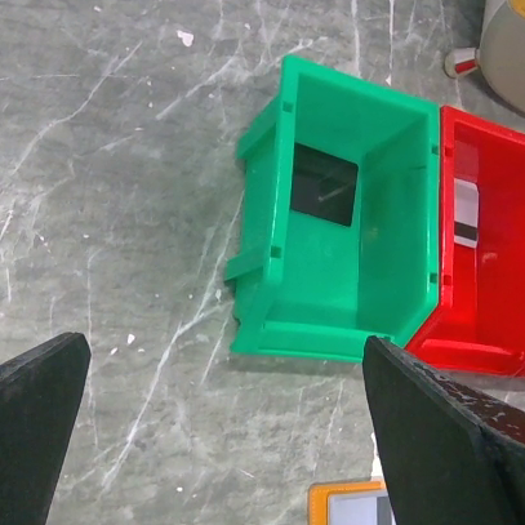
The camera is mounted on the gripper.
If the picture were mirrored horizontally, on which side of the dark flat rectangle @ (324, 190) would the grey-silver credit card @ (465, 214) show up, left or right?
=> left
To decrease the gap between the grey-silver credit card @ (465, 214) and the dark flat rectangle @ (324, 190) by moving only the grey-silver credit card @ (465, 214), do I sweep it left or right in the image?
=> left
